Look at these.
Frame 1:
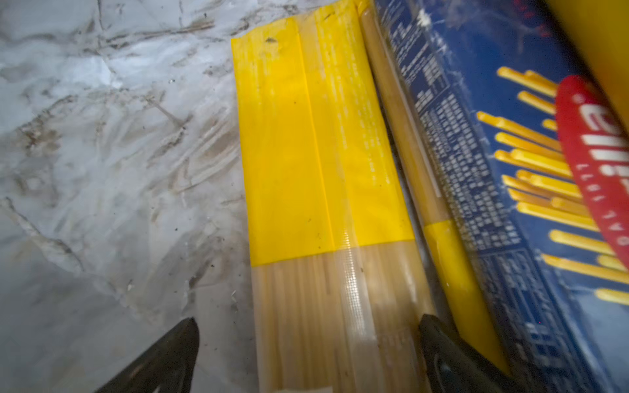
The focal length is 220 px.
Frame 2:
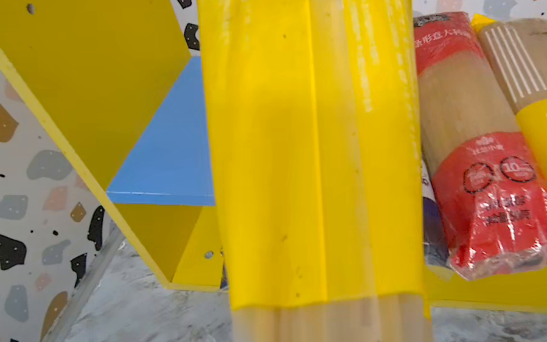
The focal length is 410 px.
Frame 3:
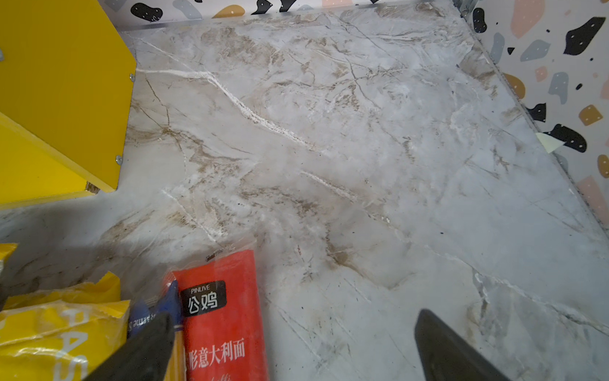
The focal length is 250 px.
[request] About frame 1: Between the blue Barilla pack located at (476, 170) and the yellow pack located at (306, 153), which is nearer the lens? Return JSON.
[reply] {"result": "blue Barilla pack"}
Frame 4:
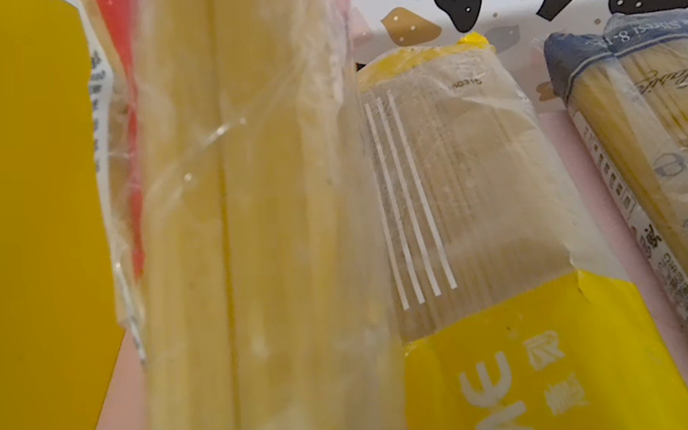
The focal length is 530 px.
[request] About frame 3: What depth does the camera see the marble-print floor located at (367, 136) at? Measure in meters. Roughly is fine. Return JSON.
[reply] {"result_m": 0.31}
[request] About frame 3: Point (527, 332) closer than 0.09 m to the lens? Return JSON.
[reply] {"result": false}
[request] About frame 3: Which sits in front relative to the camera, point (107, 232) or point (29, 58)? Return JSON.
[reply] {"result": "point (29, 58)"}
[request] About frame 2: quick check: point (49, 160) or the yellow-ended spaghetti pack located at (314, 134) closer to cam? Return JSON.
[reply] {"result": "yellow-ended spaghetti pack located at (314, 134)"}
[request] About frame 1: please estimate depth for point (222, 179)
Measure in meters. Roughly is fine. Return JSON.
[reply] {"result_m": 0.13}
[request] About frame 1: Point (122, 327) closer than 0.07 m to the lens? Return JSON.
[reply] {"result": false}
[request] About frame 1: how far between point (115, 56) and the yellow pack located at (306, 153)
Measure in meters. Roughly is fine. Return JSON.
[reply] {"result_m": 0.17}
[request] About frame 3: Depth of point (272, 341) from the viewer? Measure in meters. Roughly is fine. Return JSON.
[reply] {"result_m": 0.22}
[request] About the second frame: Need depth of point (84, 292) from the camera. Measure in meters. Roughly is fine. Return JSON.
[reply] {"result_m": 0.51}
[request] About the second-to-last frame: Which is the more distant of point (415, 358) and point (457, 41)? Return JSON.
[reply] {"result": "point (457, 41)"}
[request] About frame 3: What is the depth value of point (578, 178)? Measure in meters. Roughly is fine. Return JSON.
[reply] {"result_m": 0.34}
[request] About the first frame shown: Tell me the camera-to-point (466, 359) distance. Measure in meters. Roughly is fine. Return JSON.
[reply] {"result_m": 0.07}
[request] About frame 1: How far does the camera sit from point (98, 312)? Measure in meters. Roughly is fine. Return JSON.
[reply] {"result_m": 0.11}
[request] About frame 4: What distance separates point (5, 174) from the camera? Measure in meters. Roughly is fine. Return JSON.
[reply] {"result_m": 0.15}
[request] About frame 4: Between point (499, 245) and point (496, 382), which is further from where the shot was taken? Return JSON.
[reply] {"result": "point (499, 245)"}
